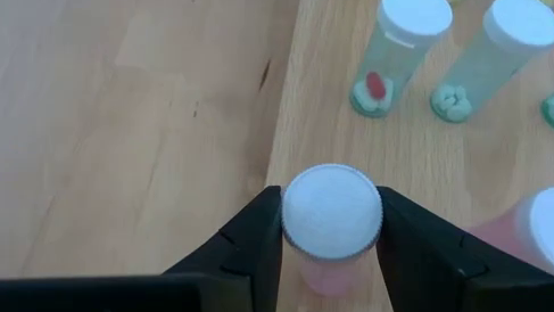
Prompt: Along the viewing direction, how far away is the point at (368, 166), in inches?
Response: 6.8

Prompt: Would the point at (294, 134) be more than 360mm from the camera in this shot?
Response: No

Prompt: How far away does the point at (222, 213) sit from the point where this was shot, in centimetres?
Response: 20.6

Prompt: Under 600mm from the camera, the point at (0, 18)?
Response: Yes

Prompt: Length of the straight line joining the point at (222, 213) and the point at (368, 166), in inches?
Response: 3.3

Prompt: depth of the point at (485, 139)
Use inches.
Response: 7.2

